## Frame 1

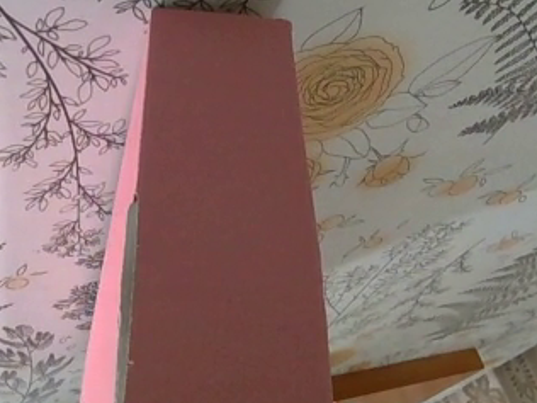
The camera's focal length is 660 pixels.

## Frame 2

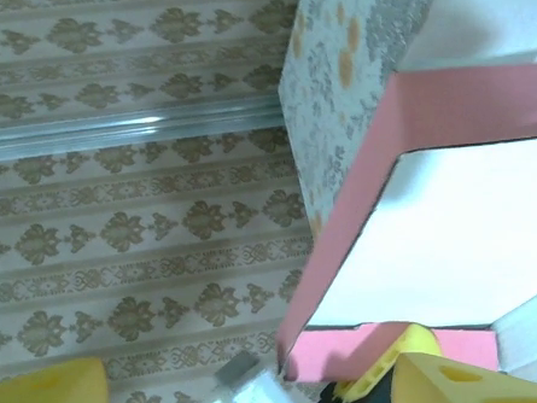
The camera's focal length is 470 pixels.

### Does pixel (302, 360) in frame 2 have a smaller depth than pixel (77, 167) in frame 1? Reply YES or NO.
NO

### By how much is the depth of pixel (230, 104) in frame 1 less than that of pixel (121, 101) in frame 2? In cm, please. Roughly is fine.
65

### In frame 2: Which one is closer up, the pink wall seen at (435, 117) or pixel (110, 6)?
pink wall seen at (435, 117)

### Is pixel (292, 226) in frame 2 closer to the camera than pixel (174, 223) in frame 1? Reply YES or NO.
NO

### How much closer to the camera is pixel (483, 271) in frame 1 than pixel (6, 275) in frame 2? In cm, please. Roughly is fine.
36

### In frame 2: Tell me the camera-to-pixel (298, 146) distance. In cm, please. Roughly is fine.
71

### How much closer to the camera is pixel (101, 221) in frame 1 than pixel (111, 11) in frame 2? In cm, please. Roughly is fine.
39

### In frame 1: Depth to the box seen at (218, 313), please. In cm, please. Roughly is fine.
9

